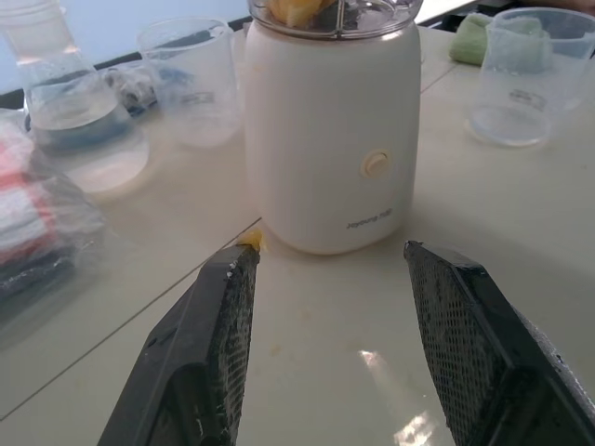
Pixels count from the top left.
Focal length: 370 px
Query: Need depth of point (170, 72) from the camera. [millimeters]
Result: The depth is 364 mm.
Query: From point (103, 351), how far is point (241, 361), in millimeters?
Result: 216 mm
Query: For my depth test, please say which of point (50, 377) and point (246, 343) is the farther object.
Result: point (50, 377)
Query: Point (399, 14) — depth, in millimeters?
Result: Approximately 216 mm.
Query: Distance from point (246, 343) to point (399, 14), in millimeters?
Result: They're about 217 mm apart.
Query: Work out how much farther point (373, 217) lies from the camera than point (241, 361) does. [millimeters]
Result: Depth difference is 199 mm.
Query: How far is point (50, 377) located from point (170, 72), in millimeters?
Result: 286 mm
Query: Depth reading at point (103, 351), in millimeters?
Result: Depth: 246 mm.
